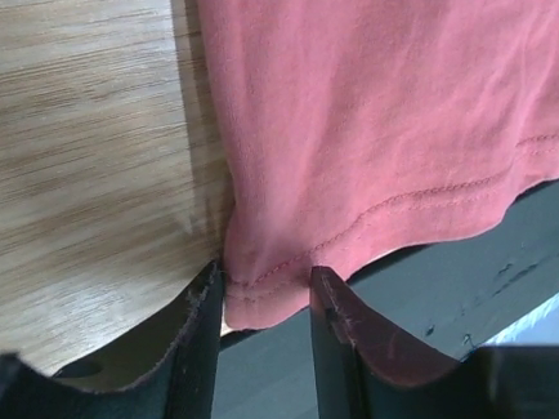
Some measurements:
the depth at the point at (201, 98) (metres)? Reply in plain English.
Close to 0.117 m.
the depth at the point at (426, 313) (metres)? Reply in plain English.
Close to 0.240 m.
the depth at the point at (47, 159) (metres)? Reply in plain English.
Close to 0.104 m.
